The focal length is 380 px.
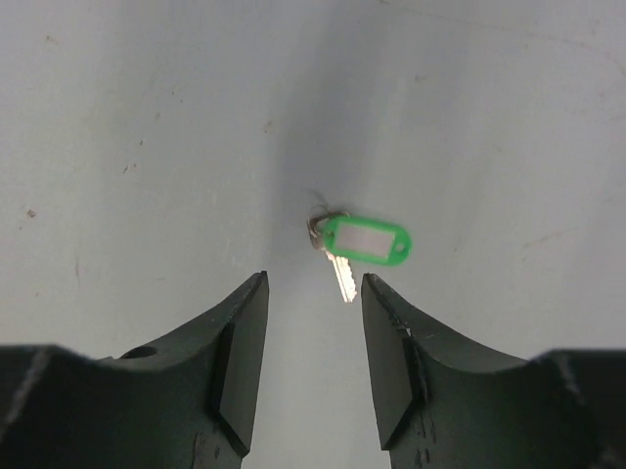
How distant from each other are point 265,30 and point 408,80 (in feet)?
0.244

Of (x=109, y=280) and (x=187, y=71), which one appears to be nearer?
(x=187, y=71)

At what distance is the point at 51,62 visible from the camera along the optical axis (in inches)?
7.28

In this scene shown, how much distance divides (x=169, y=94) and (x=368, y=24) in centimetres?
10.4

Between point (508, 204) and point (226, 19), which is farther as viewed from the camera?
point (508, 204)

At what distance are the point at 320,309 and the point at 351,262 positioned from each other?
0.111ft

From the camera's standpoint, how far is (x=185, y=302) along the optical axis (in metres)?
0.219

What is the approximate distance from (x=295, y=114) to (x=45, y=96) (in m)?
0.125

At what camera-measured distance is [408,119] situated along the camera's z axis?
19.7 cm

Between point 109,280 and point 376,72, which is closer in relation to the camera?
point 376,72

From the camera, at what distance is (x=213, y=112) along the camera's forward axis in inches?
7.60

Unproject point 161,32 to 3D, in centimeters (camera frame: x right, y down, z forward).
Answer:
(-7.5, -9.9, 18.3)

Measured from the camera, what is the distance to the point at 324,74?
0.623 feet

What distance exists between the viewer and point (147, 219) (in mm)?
206

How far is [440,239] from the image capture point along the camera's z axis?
21.4cm

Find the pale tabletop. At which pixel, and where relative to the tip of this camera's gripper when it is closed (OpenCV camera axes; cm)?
[147,117], offset (-8.5, -7.7, 4.3)

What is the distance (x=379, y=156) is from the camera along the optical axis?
0.660 ft

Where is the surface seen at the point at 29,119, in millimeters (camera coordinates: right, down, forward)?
(-146, -59, 191)
